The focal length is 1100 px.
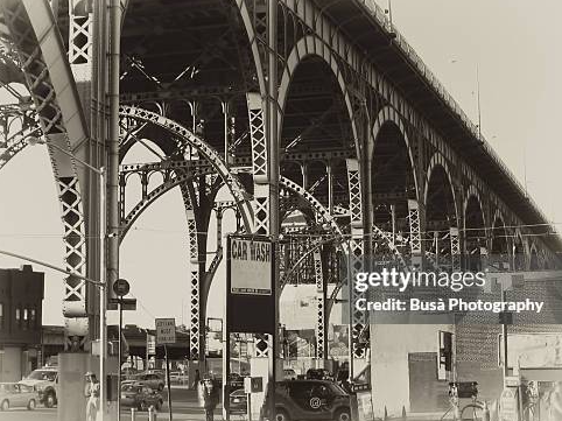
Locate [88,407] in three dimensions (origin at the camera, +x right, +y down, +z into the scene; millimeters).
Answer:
(-5122, 5230, 29363)

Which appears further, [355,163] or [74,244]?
[355,163]

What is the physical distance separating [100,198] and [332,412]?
40.7 ft

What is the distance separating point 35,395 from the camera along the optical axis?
49985 millimetres

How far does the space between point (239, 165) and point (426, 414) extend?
11474mm

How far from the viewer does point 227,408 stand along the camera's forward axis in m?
32.8

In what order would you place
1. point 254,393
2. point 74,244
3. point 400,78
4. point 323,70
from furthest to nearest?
point 400,78
point 323,70
point 254,393
point 74,244

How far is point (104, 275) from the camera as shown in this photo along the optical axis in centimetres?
2832

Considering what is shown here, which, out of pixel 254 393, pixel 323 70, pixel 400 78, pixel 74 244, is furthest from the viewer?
pixel 400 78

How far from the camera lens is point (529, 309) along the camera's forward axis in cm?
3897

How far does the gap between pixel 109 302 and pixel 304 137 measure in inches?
1017

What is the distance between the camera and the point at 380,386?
38947mm

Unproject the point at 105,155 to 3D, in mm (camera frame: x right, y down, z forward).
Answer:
(-4588, -1433, 28864)

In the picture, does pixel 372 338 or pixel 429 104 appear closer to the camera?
pixel 372 338

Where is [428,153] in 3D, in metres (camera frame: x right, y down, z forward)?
(8.62, -3.34, 64.56)

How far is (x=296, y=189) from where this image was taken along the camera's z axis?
2004 inches

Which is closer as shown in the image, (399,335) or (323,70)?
(399,335)

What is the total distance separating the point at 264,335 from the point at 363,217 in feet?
44.2

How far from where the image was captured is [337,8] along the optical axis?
4484 centimetres

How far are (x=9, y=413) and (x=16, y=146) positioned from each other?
1106 centimetres

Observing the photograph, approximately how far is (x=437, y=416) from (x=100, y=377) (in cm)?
1527

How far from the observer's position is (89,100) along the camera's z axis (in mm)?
28084

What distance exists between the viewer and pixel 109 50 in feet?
95.7
